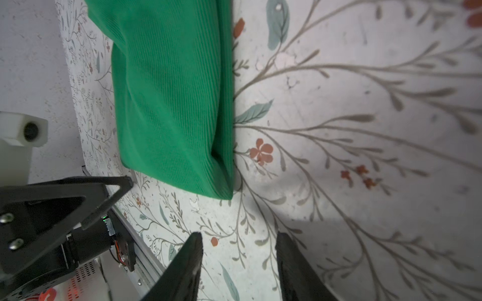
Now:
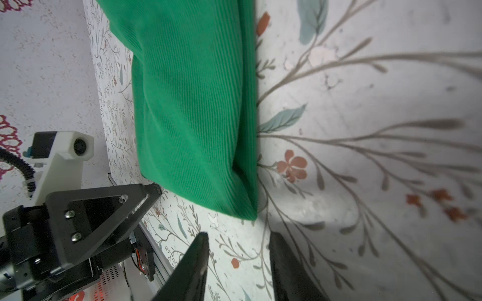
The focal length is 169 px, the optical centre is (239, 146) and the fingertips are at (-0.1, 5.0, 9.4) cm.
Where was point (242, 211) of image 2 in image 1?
[220, 192]
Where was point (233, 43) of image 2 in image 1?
[212, 43]
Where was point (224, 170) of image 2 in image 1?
[204, 156]
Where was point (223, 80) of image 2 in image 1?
[203, 76]
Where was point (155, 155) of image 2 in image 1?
[138, 143]
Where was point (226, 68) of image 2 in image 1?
[206, 65]
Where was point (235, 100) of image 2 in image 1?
[214, 94]
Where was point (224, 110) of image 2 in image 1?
[204, 102]
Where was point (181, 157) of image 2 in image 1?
[164, 145]
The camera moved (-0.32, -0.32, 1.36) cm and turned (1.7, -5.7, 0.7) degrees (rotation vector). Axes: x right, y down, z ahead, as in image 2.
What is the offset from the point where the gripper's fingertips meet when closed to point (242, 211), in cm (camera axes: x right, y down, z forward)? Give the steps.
Same point in image 1: (220, 192)
Lens distortion: small, but non-square pixels can throw off triangulation
Depth ≈ 10.0 cm
Right of the camera ≈ 0.2 cm
Down from the camera ≈ 3.6 cm
From the fingertips = (right, down, depth) − fingertips = (0.2, 3.6, 10.0) − (-0.1, 5.0, 9.4) = (0.3, -1.4, 0.6) cm
Between the fingers? maybe
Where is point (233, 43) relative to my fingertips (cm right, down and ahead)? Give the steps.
Same point in image 1: (212, 43)
Lens distortion: small
Without the rotation = (212, 43) rotated by (-1.7, 5.7, -0.7) degrees = (228, 51)
Disparity in y = 51 − 43 = 8 px, too small to triangulate
Depth ≈ 8.5 cm
Right of the camera ≈ -0.3 cm
Down from the camera ≈ -4.9 cm
From the fingertips = (right, down, depth) − fingertips = (-0.3, -4.9, 8.5) − (-0.1, 5.0, 9.4) = (-0.2, -9.9, -0.9) cm
Between the fingers? no
